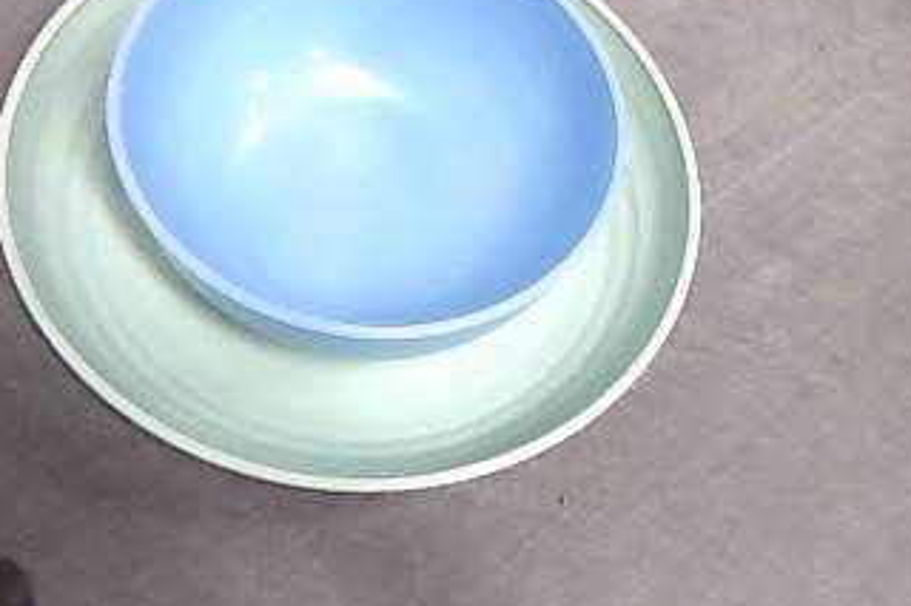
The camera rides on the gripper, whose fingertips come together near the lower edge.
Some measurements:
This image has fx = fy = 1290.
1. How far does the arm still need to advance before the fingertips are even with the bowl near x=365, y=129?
That'd be 0.282 m.
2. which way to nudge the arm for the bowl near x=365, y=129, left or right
Left, judging by the image.
